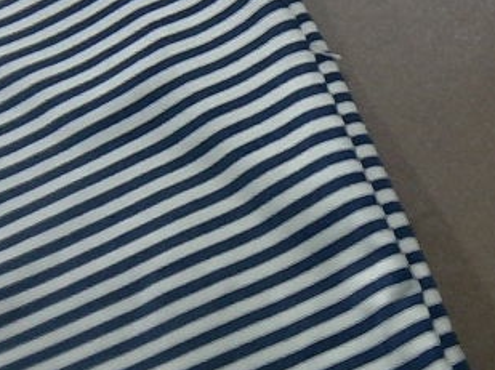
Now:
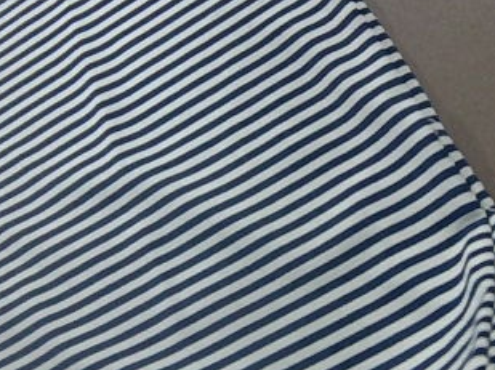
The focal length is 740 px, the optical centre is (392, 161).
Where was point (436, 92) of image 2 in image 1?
out of view
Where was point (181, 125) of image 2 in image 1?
out of view
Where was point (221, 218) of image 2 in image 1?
out of view
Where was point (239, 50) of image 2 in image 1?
out of view
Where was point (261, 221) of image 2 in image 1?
[41, 61]
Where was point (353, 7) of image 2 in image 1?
out of view
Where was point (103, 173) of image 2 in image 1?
out of view
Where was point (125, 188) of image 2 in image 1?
out of view
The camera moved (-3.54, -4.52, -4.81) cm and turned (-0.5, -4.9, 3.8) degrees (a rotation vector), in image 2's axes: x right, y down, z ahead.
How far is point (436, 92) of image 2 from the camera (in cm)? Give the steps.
Same point in image 1: out of view, so can't triangulate
Depth by eye ≈ 25.6 cm
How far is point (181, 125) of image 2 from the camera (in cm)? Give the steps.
Same point in image 1: out of view, so can't triangulate
Depth by eye ≈ 28.3 cm
